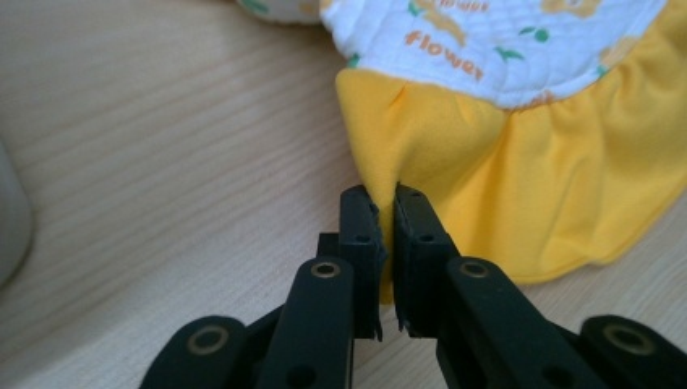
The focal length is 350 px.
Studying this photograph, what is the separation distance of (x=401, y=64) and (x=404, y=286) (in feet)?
0.250

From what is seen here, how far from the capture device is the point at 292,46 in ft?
0.603

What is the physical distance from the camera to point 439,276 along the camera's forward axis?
0.076m

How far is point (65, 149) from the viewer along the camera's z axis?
5.52 inches

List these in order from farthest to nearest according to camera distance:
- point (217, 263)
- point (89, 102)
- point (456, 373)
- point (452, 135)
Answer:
point (89, 102) → point (217, 263) → point (452, 135) → point (456, 373)

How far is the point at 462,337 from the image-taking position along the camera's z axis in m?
0.067

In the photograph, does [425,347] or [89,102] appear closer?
[425,347]

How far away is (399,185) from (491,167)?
0.045 m

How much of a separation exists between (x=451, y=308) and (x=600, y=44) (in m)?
0.162

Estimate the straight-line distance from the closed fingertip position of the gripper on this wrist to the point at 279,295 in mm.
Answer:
46

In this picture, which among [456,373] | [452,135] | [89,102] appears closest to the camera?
[456,373]

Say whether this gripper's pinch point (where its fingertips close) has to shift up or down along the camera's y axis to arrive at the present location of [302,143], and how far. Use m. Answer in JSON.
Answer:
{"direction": "up", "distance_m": 0.030}

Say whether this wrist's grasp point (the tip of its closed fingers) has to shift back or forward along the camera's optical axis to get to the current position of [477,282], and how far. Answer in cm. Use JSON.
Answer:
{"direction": "back", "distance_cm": 4.7}

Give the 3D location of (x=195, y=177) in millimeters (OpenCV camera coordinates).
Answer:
(-61, -7, 143)

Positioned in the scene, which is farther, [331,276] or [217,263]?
[217,263]

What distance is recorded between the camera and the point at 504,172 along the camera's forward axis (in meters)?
0.122

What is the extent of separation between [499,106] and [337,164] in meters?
0.068

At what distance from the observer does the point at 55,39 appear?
0.539 feet

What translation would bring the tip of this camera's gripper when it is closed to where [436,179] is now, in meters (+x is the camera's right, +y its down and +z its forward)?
(0.021, -0.013, 0.002)

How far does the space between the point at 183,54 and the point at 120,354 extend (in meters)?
0.134

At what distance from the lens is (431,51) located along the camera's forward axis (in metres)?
0.125

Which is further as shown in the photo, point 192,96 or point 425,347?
point 192,96

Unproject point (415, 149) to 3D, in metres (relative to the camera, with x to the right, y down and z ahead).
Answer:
(0.021, -0.013, 0.103)

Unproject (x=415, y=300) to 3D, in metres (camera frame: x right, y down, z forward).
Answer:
(0.016, 0.024, 0.079)

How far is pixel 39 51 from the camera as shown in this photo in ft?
0.525

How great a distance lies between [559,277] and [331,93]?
13.0 cm

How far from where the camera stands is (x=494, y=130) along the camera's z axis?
12.1cm
